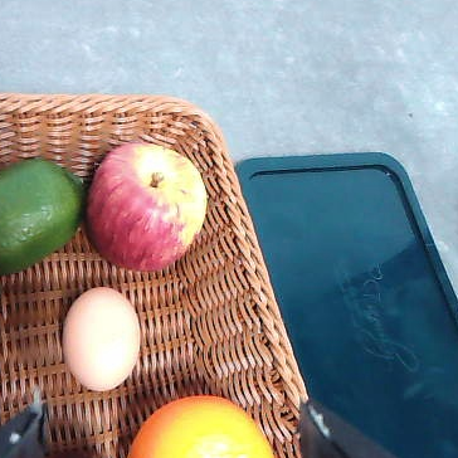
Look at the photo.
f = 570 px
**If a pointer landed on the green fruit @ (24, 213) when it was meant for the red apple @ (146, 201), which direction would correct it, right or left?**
Right.

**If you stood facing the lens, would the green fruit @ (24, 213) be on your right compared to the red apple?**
Yes.

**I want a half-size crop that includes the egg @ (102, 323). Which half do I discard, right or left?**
Right.

